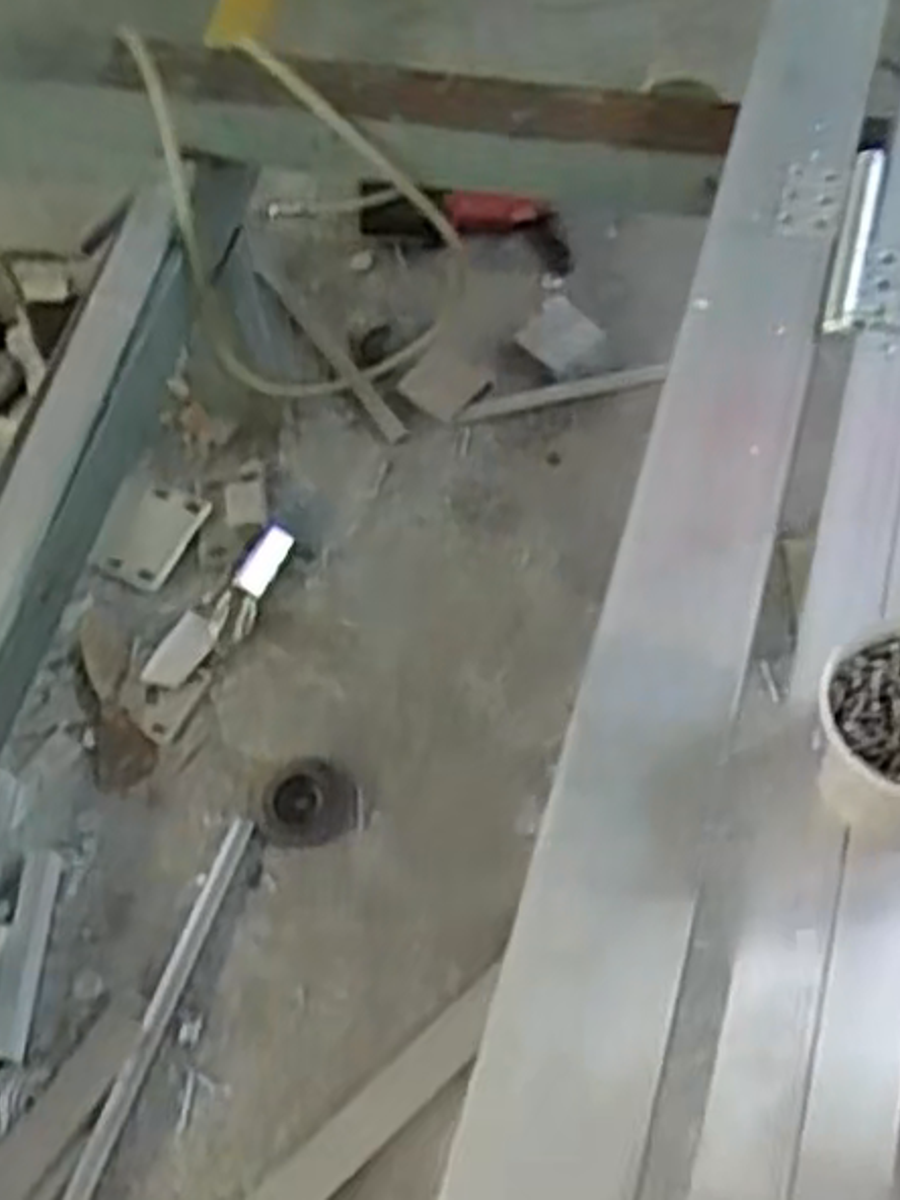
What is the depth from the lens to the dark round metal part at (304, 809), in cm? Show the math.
Opposite edges: (259, 807), (361, 807)
True span across the line of sight ≈ 10.7 cm
Span in the image = 361 − 259 = 102 px
Focal length ≈ 1350 px
Distance = focal length × true span ÷ span in the image = 1350 × 10.7 ÷ 102 = 141.6 cm
